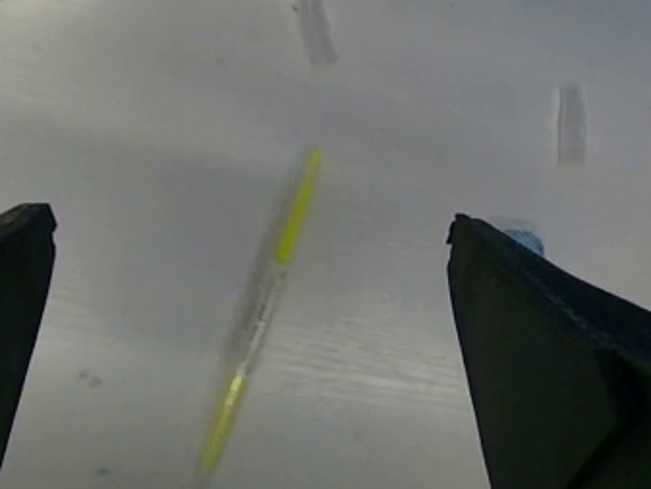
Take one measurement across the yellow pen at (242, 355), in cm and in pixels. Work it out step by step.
Real span ~ 14.3 cm
Edge pixels: (200, 479), (315, 147)
Span in pixels = sqrt((315 - 200)**2 + (479 - 147)**2) = 351 px
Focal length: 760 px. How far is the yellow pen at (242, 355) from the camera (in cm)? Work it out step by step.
Distance from the camera = focal length * real span / span in pixels = 760 * 14.3 / 351 = 31.0 cm
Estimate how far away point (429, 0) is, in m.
0.291
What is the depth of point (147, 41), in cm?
27.2
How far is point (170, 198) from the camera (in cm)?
28.3
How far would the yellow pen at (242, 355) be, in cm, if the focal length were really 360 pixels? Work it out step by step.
Distance from the camera = focal length * real span / span in pixels = 360 * 14.3 / 351 = 14.7 cm
